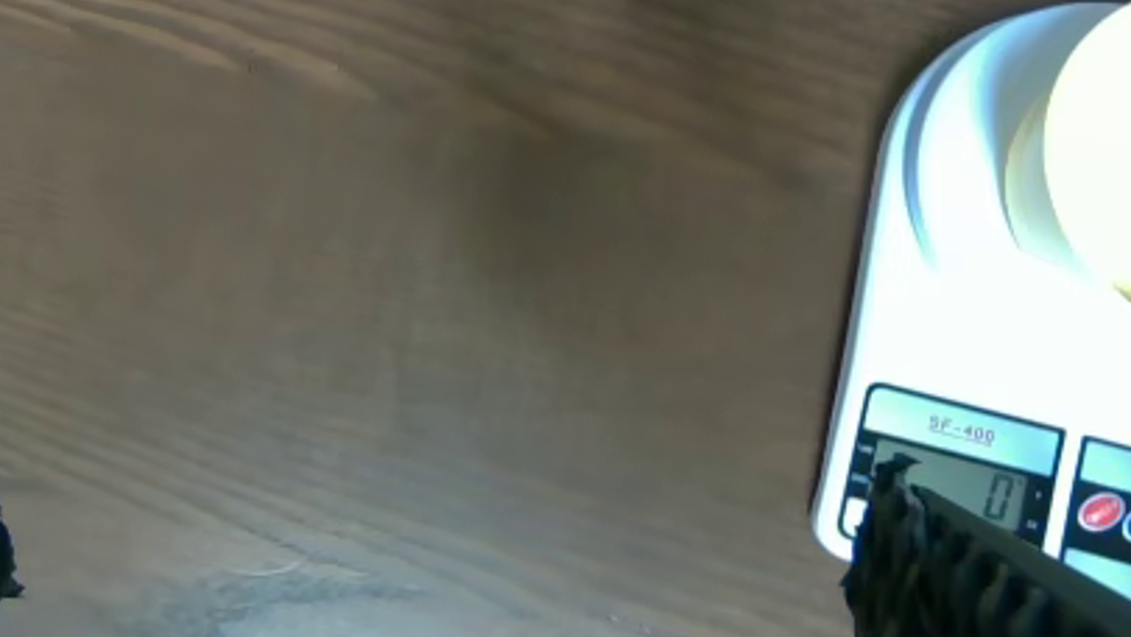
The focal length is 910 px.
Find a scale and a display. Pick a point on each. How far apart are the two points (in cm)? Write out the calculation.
Scale: pixel (1101, 431), depth ≈ 31.0 cm
Display: pixel (976, 484), depth ≈ 31.2 cm
Gap in the image plane ≈ 4.7 cm
Depth gap = 31.2 - 31.0 = 0.2 cm
Distance = √(gap in the image plane² + depth gap²) = √(4.7² + 0.2²) = 4.7 cm
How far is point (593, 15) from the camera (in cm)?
38.2
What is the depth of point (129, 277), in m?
0.366
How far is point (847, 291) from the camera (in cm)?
34.8
